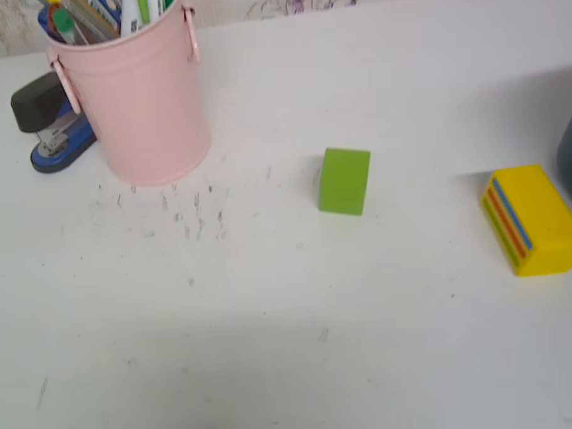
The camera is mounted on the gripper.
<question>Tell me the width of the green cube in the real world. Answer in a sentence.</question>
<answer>The green cube is approximately 0.029 meters in width.</answer>
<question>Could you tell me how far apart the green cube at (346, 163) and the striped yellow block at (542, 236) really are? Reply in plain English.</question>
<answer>Straight-line distance, the green cube at (346, 163) to the striped yellow block at (542, 236): 0.115 meters.</answer>
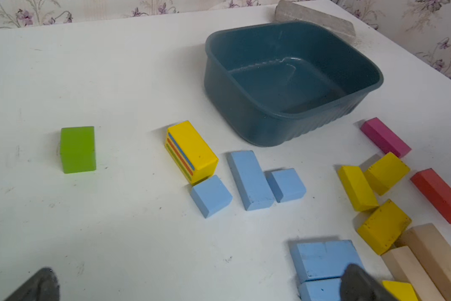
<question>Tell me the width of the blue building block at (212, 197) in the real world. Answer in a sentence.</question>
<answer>The blue building block at (212, 197) is approximately 0.033 meters in width.</answer>
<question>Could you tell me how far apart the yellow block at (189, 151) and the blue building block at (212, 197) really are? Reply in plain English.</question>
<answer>Straight-line distance, the yellow block at (189, 151) to the blue building block at (212, 197): 0.048 meters.</answer>
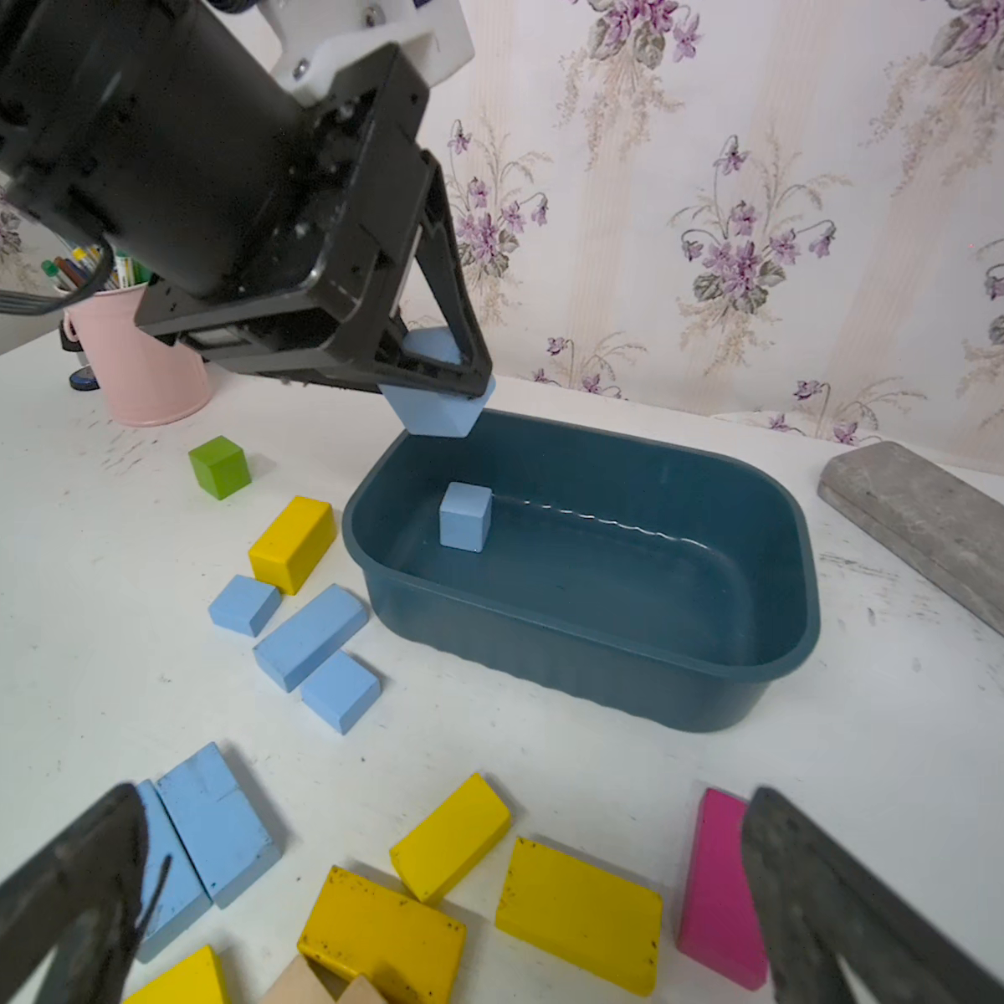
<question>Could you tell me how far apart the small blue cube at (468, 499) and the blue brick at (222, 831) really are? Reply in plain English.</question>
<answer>Straight-line distance, the small blue cube at (468, 499) to the blue brick at (222, 831): 0.224 meters.</answer>
